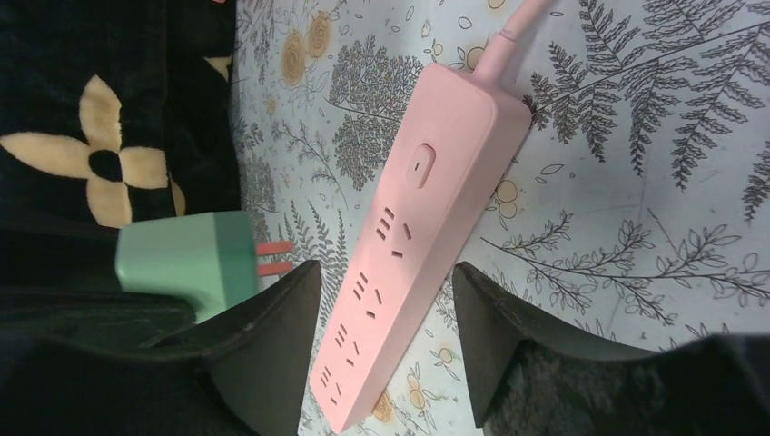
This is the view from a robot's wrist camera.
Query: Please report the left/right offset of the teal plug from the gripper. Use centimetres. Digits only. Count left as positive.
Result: 7.0
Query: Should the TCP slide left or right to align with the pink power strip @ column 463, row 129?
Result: right
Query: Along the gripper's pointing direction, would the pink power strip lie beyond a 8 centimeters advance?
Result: No.
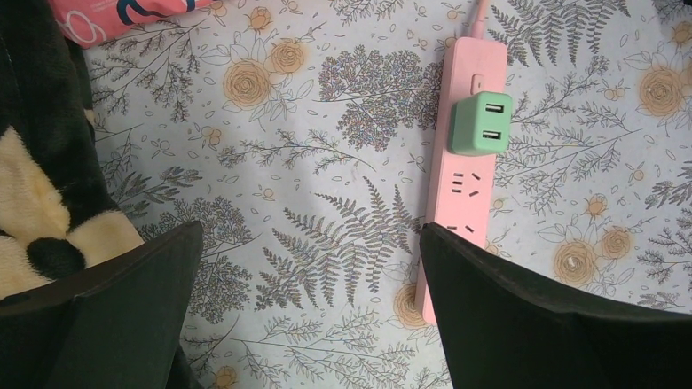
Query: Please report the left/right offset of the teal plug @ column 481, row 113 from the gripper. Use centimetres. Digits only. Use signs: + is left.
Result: -11.1
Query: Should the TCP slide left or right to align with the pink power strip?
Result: right
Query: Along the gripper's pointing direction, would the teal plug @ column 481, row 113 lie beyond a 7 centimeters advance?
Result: Yes.
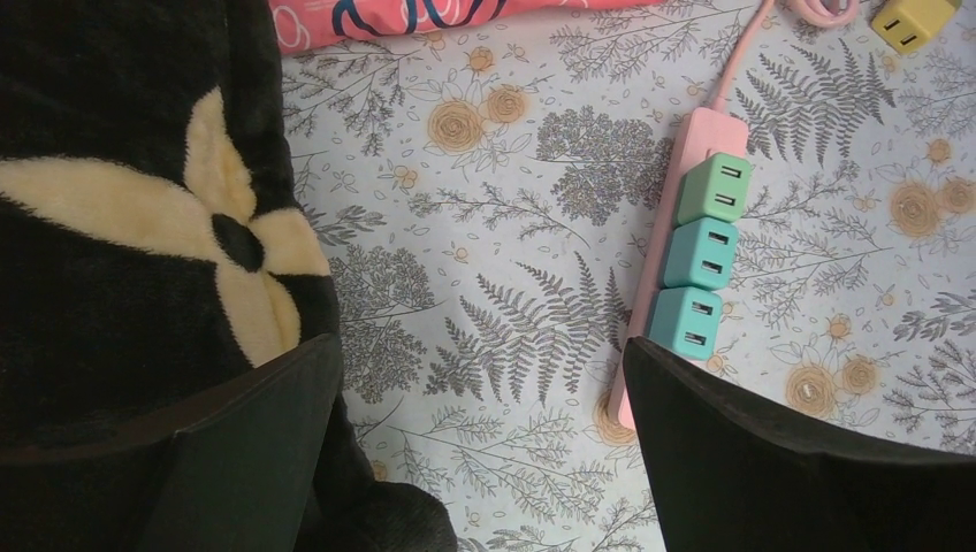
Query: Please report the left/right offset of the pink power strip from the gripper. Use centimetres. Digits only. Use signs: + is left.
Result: -15.8
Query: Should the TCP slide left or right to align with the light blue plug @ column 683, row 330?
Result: right
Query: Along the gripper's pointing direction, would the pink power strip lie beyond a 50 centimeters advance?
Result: No.
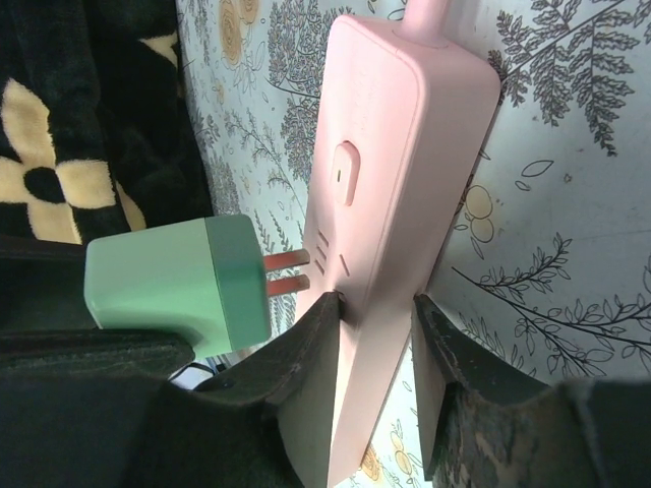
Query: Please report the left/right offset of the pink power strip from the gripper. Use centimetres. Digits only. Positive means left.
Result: -0.7
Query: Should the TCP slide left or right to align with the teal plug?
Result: left
